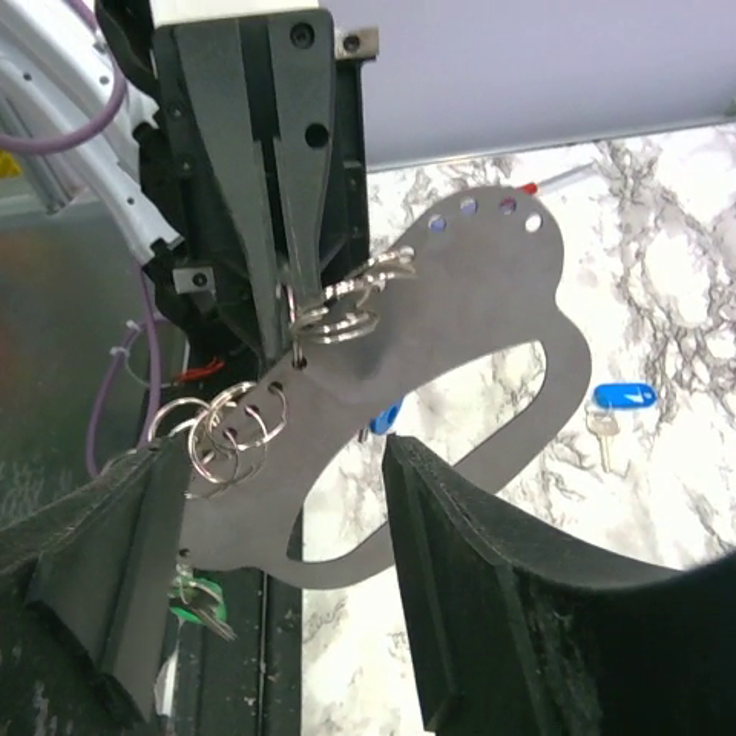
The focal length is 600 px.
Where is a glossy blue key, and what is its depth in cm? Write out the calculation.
Position in the image: (611, 394)
Opposite edges: (594, 396), (657, 396)
Span in pixels = 657 - 594 = 63 px
Actual span: about 5.0 cm
Distance = focal length * actual span / span in pixels = 600 * 5.0 / 63 = 47.6 cm
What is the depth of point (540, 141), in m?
0.737
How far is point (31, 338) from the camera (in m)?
0.656
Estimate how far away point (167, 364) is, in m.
0.597
